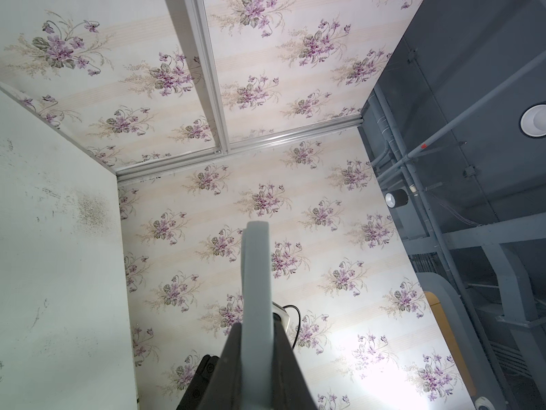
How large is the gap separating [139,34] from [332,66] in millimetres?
512

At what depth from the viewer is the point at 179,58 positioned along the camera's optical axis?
51.2 cm

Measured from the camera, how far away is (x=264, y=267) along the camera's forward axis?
0.087 metres

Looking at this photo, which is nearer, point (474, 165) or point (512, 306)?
point (512, 306)

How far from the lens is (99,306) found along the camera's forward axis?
52.1cm

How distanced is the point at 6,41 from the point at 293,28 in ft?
1.815

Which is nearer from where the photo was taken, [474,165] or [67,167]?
[67,167]

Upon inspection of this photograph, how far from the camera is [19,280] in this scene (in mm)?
346

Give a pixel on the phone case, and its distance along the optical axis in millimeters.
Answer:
(255, 284), 84 millimeters

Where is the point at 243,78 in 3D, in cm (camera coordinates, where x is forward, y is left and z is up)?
(62.0, 8.2, 32.4)

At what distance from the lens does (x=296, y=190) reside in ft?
2.902

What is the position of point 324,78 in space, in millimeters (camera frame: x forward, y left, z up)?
(725, -158, 367)

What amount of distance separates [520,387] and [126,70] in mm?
3292

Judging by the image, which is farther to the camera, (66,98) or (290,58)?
(290,58)

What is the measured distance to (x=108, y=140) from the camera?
0.649m

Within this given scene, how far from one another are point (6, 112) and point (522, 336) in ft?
9.831

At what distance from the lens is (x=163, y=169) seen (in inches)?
32.57

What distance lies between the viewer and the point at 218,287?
772mm
